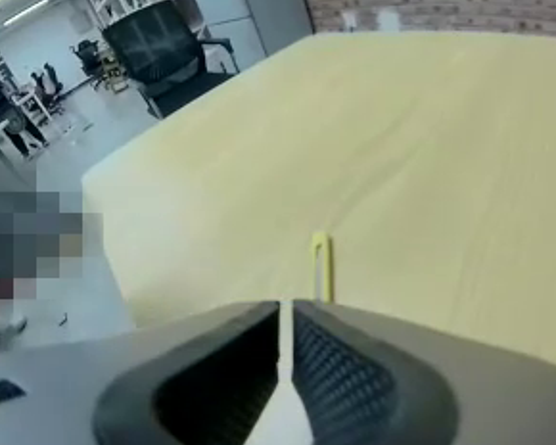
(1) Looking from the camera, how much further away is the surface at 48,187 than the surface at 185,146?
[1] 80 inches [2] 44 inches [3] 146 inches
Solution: [1] 80 inches
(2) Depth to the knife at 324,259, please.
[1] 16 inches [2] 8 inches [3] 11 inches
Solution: [2] 8 inches
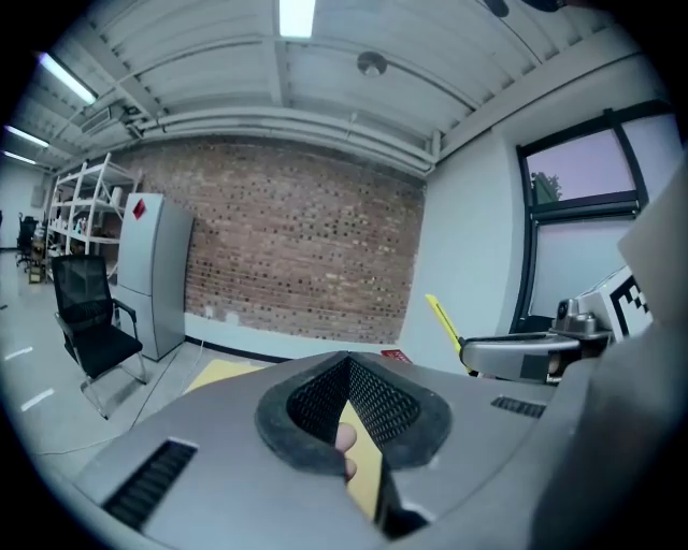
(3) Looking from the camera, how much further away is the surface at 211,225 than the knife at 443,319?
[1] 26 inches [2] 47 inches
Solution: [2] 47 inches
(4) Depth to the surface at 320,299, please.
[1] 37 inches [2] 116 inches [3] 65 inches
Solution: [3] 65 inches
